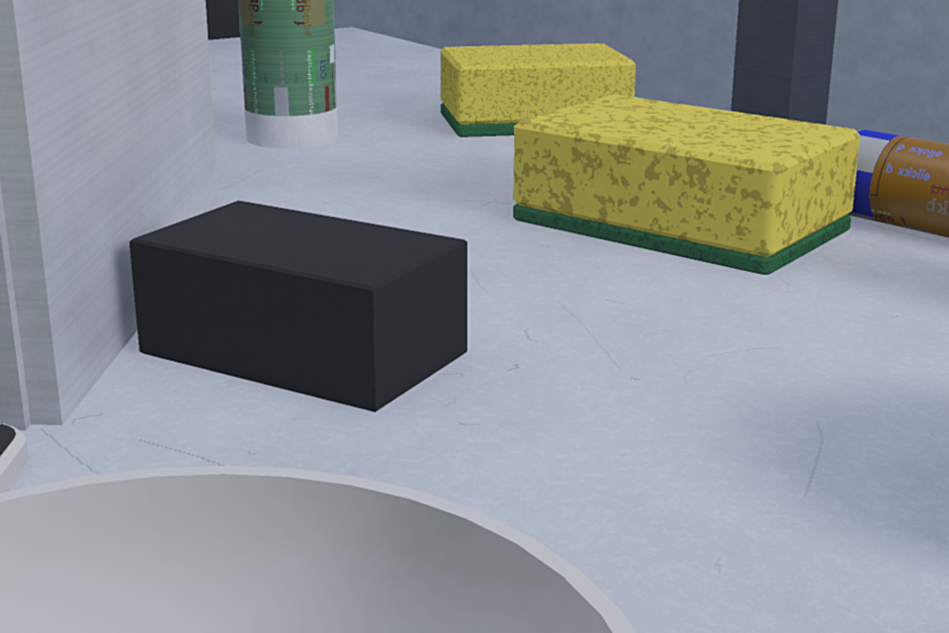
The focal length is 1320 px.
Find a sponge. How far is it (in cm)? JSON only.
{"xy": [686, 180], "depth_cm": 44.8}
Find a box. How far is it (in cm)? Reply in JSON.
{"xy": [302, 301], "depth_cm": 33.7}
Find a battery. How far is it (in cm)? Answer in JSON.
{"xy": [903, 182], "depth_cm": 47.5}
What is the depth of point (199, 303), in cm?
35.6
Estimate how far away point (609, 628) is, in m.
0.176
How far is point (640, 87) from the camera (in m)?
3.593
